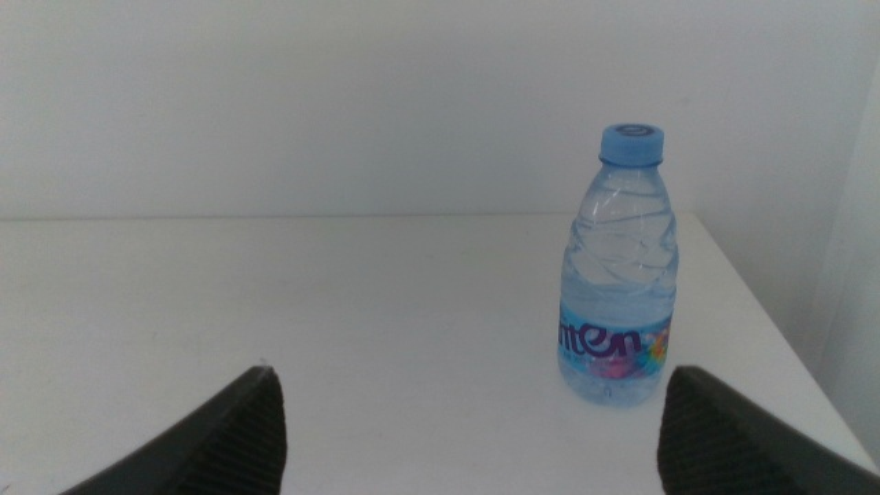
check: width of the bottle < 4 in? (Y/N)
Y.
